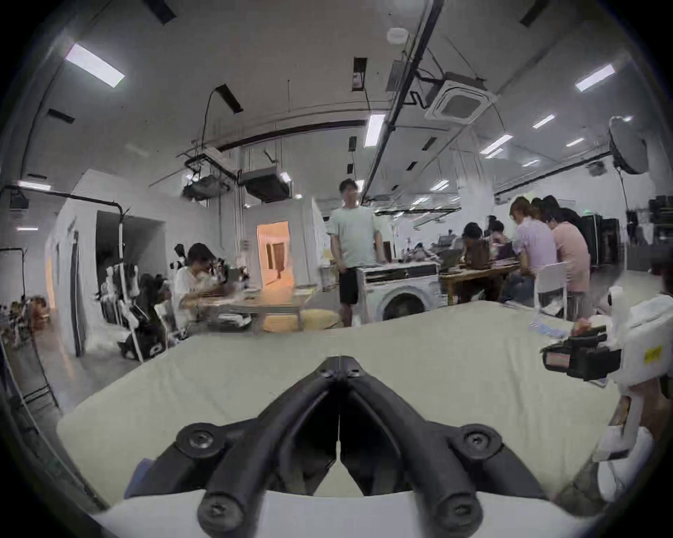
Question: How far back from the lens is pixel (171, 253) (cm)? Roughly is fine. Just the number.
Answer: 368

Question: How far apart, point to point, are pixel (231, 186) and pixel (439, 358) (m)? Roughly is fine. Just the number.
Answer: 6.79

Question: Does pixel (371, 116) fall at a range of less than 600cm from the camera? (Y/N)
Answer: Y.

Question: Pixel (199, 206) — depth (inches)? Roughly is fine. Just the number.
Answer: 188

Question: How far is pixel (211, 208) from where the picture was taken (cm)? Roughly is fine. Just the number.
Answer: 538

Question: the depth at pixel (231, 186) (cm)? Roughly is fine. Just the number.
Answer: 544

